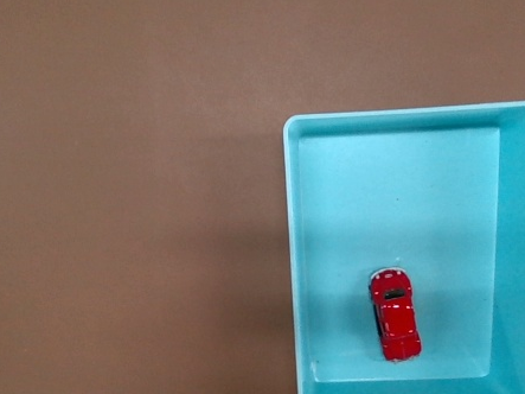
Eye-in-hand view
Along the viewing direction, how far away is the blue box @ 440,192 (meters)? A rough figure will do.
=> Somewhere near 0.51 m.
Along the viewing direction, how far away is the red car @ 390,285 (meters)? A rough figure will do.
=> Somewhere near 0.51 m.
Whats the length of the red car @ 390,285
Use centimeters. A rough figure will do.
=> It comes to about 10 cm.
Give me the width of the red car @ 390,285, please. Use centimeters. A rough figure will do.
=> 4 cm or so.
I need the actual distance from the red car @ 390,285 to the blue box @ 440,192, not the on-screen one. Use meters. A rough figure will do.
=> It comes to 0.12 m.
